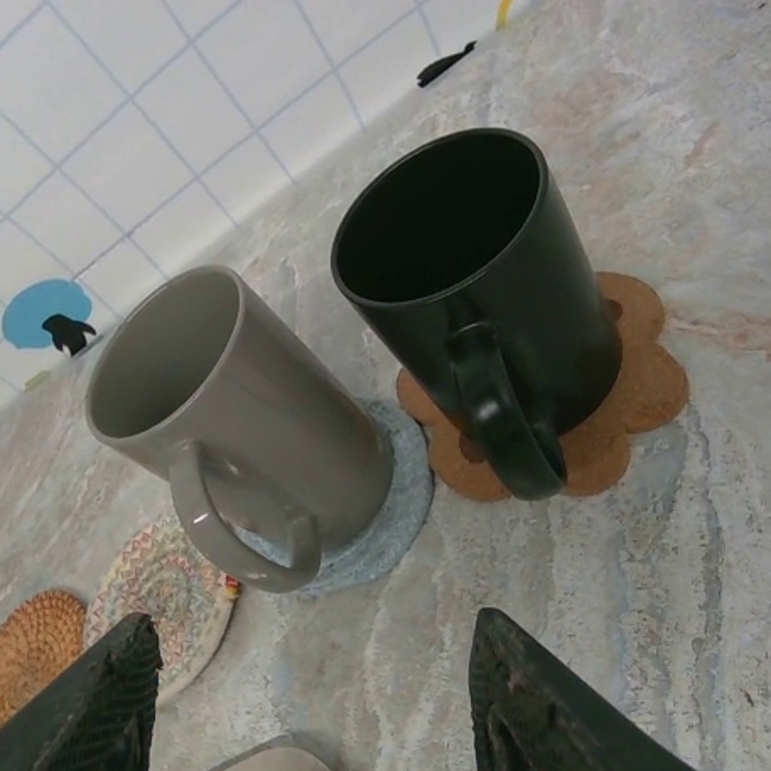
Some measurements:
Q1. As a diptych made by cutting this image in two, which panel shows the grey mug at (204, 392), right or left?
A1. Left.

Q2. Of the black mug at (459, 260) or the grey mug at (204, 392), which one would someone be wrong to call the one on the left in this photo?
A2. The black mug.

